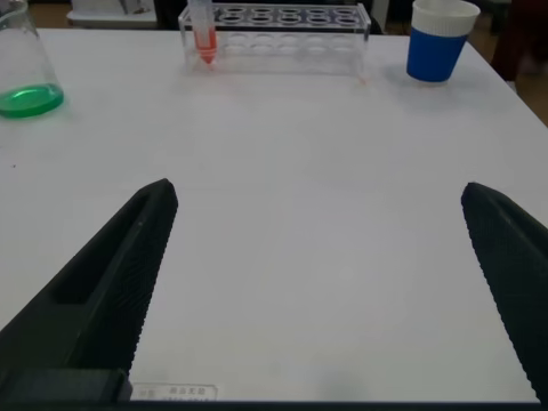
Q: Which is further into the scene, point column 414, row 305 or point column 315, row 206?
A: point column 315, row 206
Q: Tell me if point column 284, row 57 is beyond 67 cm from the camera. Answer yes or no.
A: no
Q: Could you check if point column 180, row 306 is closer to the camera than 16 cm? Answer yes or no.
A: no
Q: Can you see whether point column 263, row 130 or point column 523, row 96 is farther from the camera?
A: point column 523, row 96
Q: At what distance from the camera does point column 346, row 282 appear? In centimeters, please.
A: 26.6 cm
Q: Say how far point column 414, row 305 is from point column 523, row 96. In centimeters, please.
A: 221.8 cm
